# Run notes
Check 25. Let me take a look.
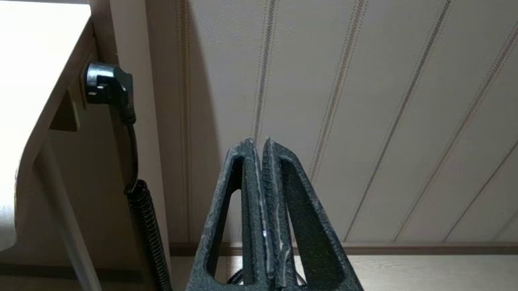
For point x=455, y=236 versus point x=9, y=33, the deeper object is point x=455, y=236.
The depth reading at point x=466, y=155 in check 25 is 98.1 cm.
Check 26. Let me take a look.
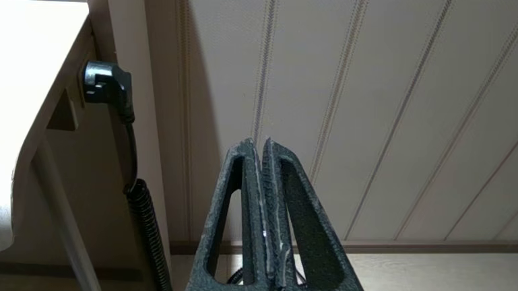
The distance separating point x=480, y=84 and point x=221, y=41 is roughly 48.2 cm.
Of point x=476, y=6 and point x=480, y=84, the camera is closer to point x=476, y=6.
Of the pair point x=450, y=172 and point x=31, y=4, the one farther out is point x=450, y=172.
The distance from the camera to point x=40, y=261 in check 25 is 108.2 cm.
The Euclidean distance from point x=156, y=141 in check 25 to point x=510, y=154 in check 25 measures 75.9 cm.
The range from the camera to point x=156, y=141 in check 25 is 82.3 cm.
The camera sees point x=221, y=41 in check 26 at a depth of 72.3 cm.
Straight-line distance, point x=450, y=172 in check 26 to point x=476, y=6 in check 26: 42.1 cm.
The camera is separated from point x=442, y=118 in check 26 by 89.3 cm.
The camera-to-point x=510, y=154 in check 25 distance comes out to 99.0 cm.
